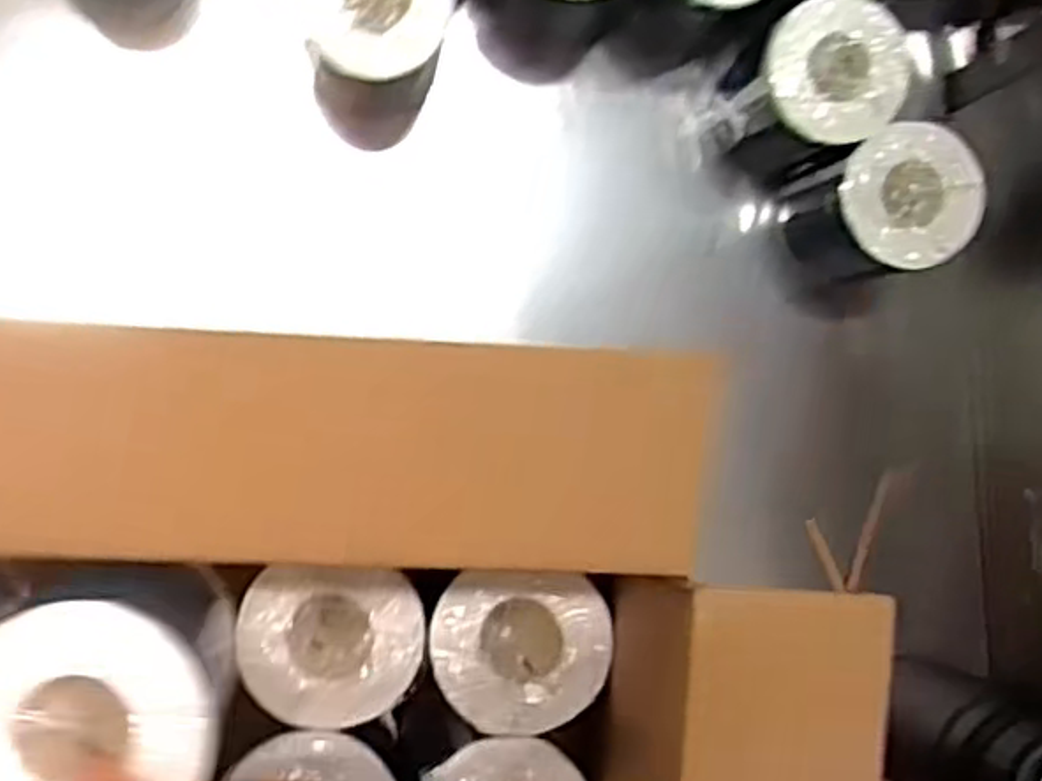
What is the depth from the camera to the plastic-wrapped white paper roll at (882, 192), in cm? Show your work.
Edges: (782, 202), (987, 201)
Actual span across the line of sight: about 14.2 cm
Span in the image = sqrt((987 - 782)^2 + (202 - 201)^2) = 205 px
Focal length: about 1070 px
Depth = focal length * actual span / span in the image = 1070 * 14.2 / 205 = 74.1 cm
